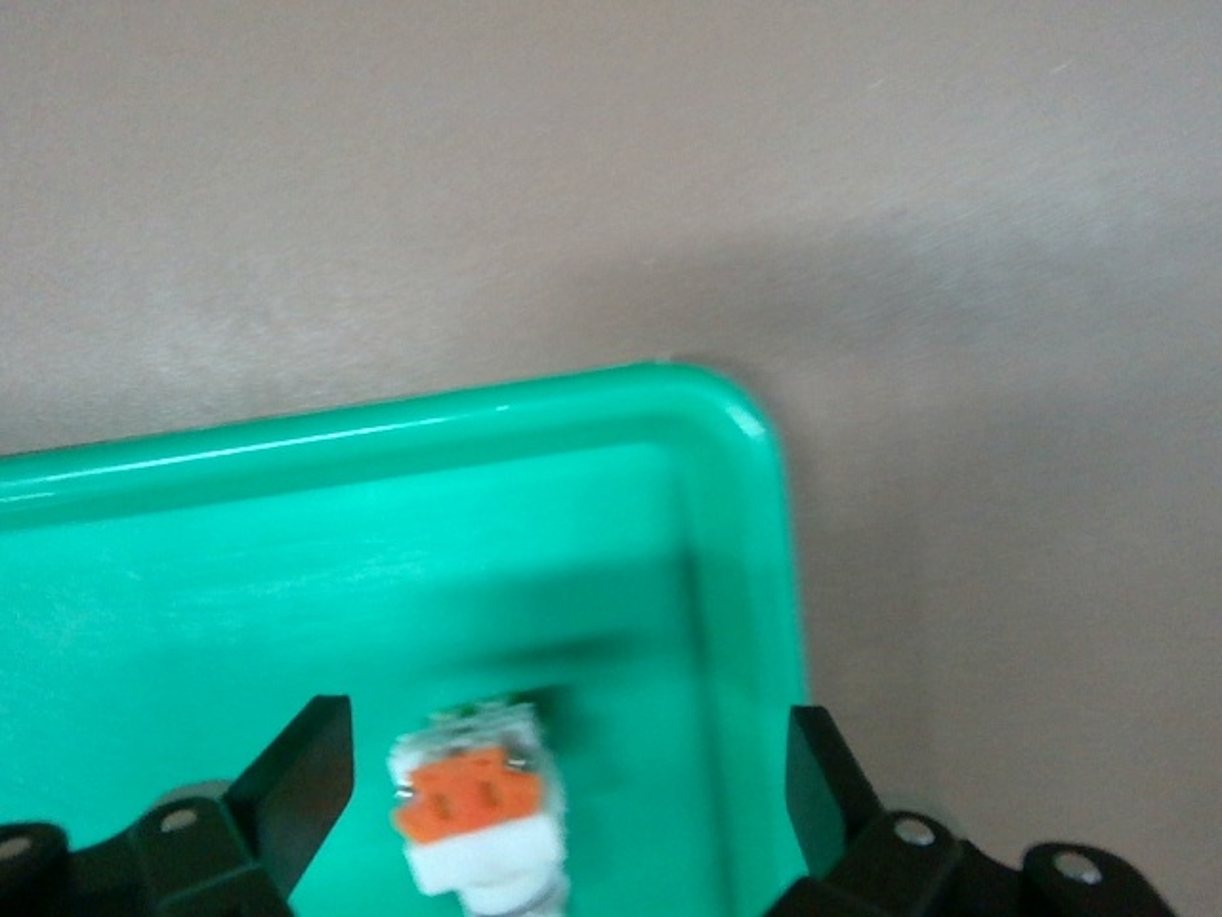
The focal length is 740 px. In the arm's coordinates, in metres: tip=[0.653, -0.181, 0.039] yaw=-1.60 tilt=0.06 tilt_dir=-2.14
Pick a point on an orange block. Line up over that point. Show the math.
Orange block: at (480, 805)
Going straight down, the gripper lands at: (572, 672)
Error right in the picture ≈ -0.022 m
Error up in the picture ≈ -0.021 m
Picture right, in the arm's axes = (cos(yaw), sin(yaw)) = (cos(-1.60), sin(-1.60)) = (-0.029, -1.000)
Picture up, in the arm's axes = (-sin(yaw), cos(yaw)) = (1.000, -0.029)
Move = error right × picture right + error up × picture up = -0.022 × (-0.029, -1.000) + (-0.021) × (1.000, -0.029) = (-0.020, 0.023) m
Goal = tip + move = (0.653, -0.181) + (-0.020, 0.023) = (0.633, -0.158) m
Distance to move = √((-0.020)² + 0.023²) = 0.030 m
Lined up before moving (within 0.02 m)? 0.030 ≥ 0.02, so no
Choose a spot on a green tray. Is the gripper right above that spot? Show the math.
Green tray: at (231, 575)
Going straight down, the gripper lands at: (572, 672)
Error right in the picture ≈ -0.090 m
Error up in the picture ≈ 0.030 m
Picture right, in the arm's axes = (cos(yaw), sin(yaw)) = (cos(-1.60), sin(-1.60)) = (-0.029, -1.000)
Picture up, in the arm's axes = (-sin(yaw), cos(yaw)) = (1.000, -0.029)
Move = error right × picture right + error up × picture up = -0.090 × (-0.029, -1.000) + 0.030 × (1.000, -0.029) = (0.033, 0.089) m
Goal = tip + move = (0.653, -0.181) + (0.033, 0.089) = (0.686, -0.092) m
Distance to move = √(0.033² + 0.089²) = 0.095 m
Lined up (within 0.02 m)? 0.095 ≥ 0.02, so no
